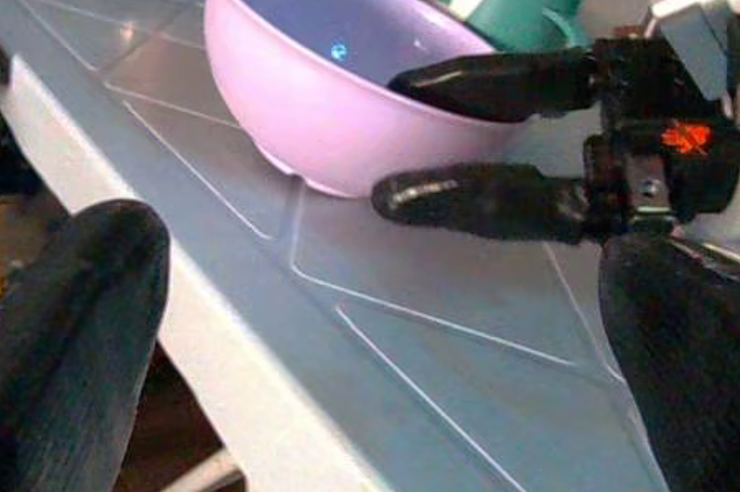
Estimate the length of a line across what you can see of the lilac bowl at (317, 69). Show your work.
True span ≈ 11.3 cm
Edges: (205, 15), (488, 153)
Apparent span = √((488 − 205)² + (153 − 15)²) = 315 px
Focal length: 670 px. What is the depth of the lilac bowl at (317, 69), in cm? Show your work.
Distance from the camera = focal length × true span / apparent span = 670 × 11.3 / 315 = 24.0 cm
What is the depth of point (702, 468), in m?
0.074
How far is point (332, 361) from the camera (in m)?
0.181
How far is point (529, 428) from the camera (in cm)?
17.7
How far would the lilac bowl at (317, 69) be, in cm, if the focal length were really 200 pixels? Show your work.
Distance from the camera = focal length × true span / apparent span = 200 × 11.3 / 315 = 7.2 cm
